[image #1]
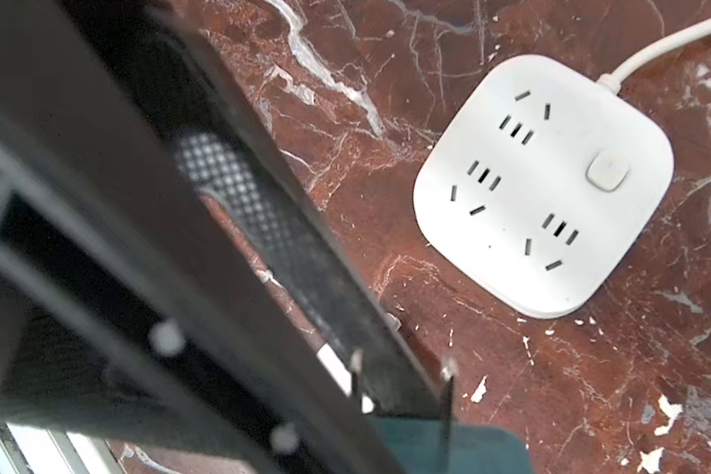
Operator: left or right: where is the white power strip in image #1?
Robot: right
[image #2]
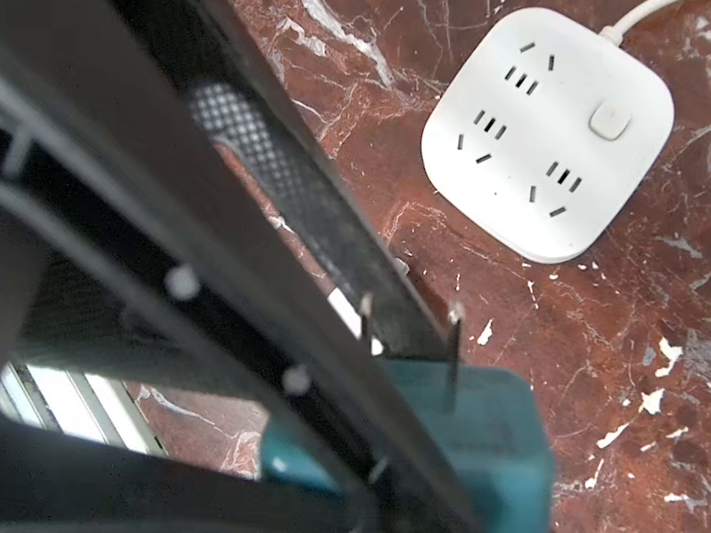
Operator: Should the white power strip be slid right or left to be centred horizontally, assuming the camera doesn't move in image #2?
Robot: left
